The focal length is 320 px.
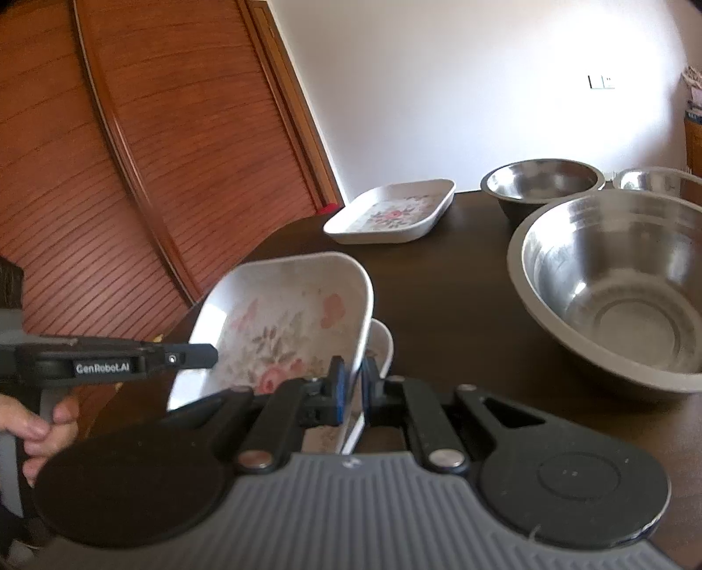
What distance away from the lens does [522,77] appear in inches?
51.83

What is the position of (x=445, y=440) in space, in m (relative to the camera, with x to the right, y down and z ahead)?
(0.019, 0.032, 0.063)

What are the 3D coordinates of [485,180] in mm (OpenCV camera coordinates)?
(129, -108, 293)

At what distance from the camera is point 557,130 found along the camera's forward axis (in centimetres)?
139.4

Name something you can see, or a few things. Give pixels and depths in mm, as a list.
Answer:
- floral plate (285,325): 176 mm
- counter (448,298): 233 mm

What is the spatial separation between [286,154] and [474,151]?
1.18m

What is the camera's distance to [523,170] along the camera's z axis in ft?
0.96

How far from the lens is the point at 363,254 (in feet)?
1.10

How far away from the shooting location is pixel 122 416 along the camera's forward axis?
0.25 meters

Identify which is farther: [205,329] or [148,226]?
[148,226]

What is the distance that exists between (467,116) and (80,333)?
2.02 meters

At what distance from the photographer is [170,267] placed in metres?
0.79

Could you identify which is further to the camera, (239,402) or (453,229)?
(453,229)

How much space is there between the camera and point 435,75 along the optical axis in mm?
1541

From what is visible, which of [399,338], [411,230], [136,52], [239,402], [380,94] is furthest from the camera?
[380,94]

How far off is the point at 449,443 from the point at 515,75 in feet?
6.38

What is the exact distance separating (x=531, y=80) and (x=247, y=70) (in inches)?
56.85

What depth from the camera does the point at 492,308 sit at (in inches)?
8.19
